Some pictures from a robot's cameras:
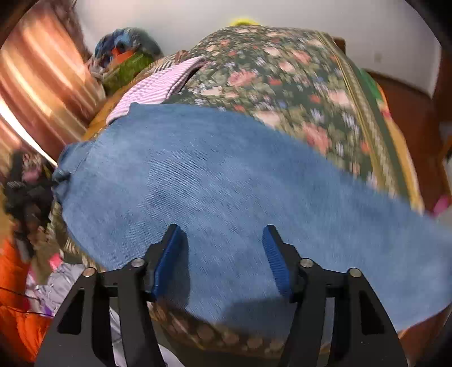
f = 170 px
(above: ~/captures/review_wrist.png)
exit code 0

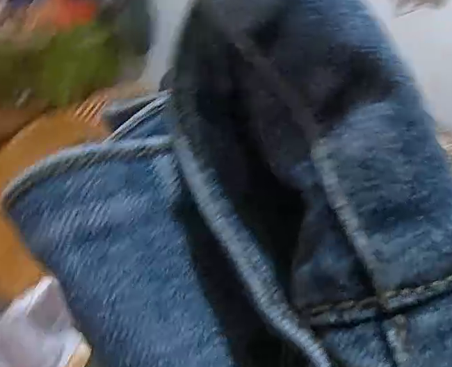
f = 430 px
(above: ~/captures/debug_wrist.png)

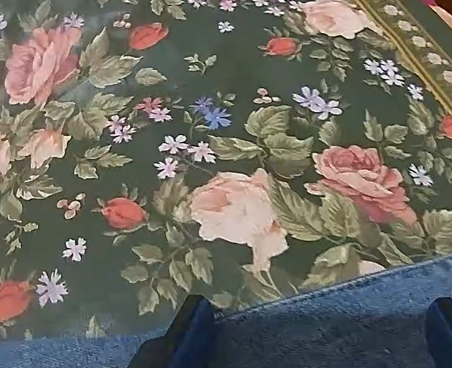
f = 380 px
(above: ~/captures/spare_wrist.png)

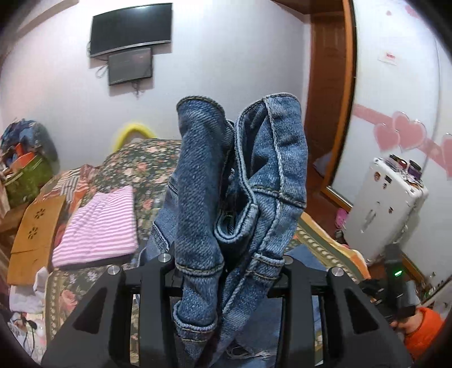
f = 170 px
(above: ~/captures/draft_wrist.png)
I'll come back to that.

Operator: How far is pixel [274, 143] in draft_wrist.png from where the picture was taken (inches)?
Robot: Approx. 2.9 inches.
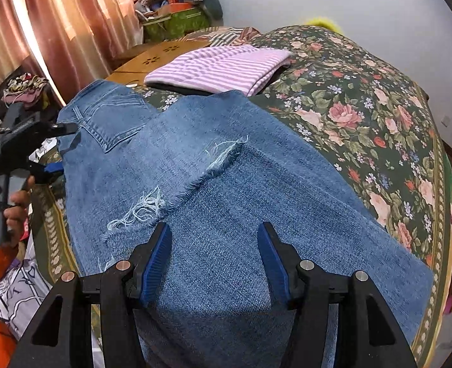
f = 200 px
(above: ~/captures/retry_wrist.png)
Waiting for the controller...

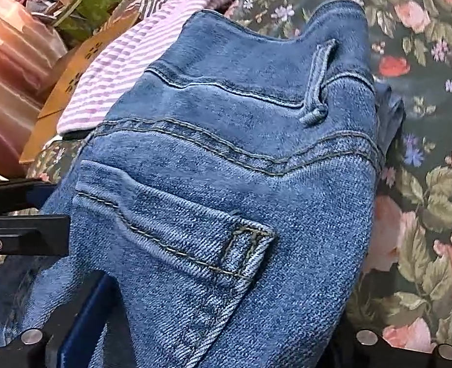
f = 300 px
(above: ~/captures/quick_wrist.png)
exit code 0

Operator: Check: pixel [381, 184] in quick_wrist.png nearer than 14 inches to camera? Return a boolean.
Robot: True
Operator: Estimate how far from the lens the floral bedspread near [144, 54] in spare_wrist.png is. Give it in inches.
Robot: Approx. 9.3 inches.
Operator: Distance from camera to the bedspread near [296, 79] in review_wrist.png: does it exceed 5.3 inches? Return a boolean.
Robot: True
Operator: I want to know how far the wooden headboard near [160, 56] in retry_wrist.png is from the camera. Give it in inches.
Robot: Approx. 27.6 inches.
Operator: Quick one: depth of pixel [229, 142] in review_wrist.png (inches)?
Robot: Approx. 6.2 inches.
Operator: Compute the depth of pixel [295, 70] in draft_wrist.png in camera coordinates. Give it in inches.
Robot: Approx. 70.8 inches.
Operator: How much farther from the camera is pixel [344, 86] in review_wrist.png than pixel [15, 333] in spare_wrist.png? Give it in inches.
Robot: 5.0 inches.
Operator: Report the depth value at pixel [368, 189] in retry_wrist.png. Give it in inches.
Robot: Approx. 7.4 inches.
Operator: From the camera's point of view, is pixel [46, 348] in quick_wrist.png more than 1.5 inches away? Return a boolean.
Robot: True
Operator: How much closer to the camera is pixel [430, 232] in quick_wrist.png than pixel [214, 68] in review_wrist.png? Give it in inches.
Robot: 9.1 inches.
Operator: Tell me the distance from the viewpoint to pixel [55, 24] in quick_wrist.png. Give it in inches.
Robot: Approx. 56.1 inches.
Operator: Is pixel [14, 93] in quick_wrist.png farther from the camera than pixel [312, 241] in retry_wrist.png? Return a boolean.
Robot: True
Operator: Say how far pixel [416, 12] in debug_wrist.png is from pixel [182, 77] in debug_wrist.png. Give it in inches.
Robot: Approx. 65.6 inches.
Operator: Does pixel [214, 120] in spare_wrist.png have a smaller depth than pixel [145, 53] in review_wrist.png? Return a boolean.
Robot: True
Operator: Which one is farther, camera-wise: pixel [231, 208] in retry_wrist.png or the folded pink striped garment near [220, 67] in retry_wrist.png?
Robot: The folded pink striped garment near [220, 67] in retry_wrist.png.
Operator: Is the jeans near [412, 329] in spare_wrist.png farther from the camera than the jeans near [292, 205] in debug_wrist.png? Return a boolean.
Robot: True
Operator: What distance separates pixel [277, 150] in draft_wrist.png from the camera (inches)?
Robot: Approx. 2.9 inches.
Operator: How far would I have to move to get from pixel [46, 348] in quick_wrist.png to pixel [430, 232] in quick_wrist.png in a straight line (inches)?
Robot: Approx. 7.0 inches.
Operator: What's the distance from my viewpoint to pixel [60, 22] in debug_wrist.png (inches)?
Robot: Approx. 54.6 inches.
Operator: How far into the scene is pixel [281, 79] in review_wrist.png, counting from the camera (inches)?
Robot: Approx. 11.6 inches.
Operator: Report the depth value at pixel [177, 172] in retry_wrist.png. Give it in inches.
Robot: Approx. 5.9 inches.
